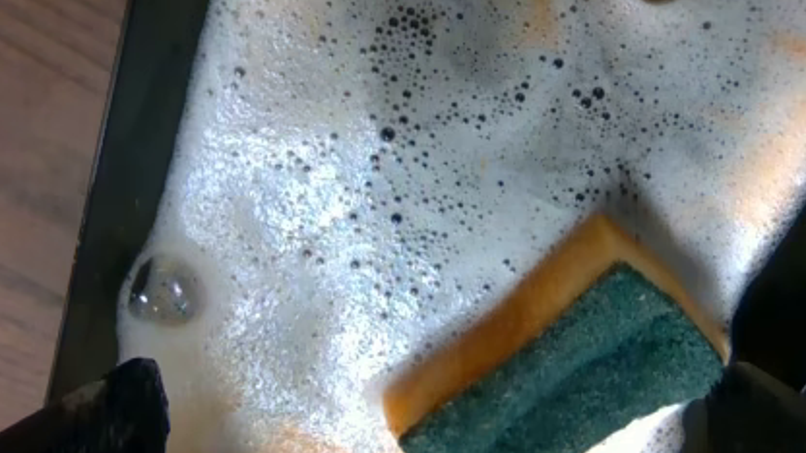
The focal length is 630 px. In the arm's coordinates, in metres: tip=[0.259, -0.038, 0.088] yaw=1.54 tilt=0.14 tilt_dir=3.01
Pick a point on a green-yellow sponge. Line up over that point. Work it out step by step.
Green-yellow sponge: pixel (578, 386)
Where the gripper would land: (432, 189)
Offset right in the picture ≈ 0.041 m
Offset up in the picture ≈ -0.049 m
Picture right, in the arm's axes = (cos(yaw), sin(yaw)) = (cos(1.54), sin(1.54)) = (0.031, 1.000)
Picture up, in the arm's axes = (-sin(yaw), cos(yaw)) = (-1.000, 0.031)
Move = offset right × picture right + offset up × picture up = 0.041 × (0.031, 1.000) + (-0.049) × (-1.000, 0.031) = (0.050, 0.039) m
New position = tip + move = (0.259, -0.038) + (0.050, 0.039) = (0.309, 0.001) m
Length of the move = √(0.050² + 0.039²) = 0.063 m
Lined up before moving (within 0.02 m)? 0.063 ≥ 0.02, so no
